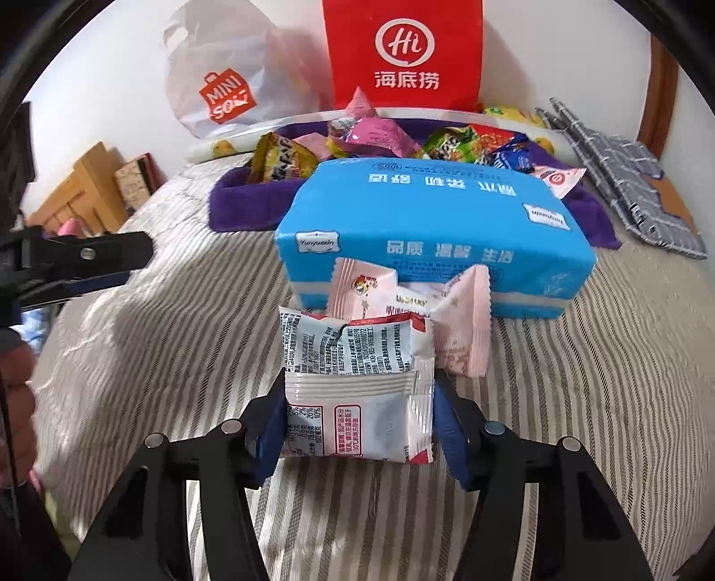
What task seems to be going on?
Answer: The gripper is picking up or placing a small white packet.
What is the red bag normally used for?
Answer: carrying items
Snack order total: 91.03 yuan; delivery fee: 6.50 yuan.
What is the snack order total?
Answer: 91.03 yuan
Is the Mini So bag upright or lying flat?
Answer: upright
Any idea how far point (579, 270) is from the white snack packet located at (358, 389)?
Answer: 0.116 meters.
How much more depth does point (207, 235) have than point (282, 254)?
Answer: 0.102 meters.
